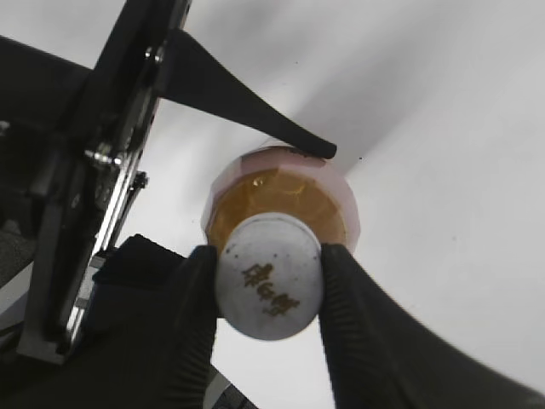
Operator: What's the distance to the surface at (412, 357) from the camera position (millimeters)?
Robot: 68 millimeters
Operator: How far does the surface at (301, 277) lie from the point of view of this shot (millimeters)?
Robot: 108 millimeters
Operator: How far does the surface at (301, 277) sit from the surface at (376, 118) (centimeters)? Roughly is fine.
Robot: 23 centimeters
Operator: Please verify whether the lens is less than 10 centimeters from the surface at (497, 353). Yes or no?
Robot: no
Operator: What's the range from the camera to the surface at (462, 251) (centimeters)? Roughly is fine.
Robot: 32 centimeters
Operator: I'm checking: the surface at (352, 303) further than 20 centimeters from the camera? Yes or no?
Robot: no
